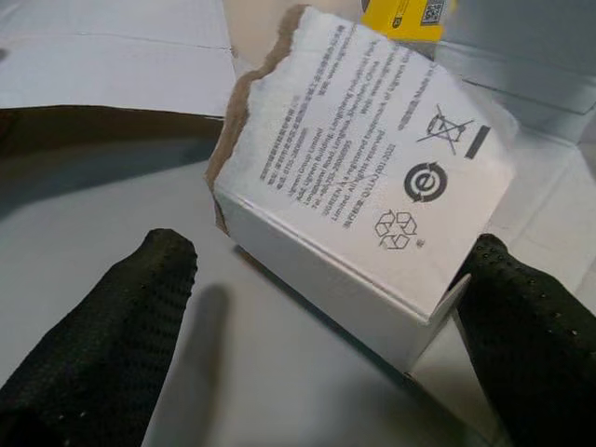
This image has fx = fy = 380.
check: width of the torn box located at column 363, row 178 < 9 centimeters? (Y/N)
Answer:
Y.
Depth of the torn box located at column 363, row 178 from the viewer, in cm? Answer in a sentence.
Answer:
Relative to the camera, the torn box located at column 363, row 178 sits at a depth of 7.7 centimeters.
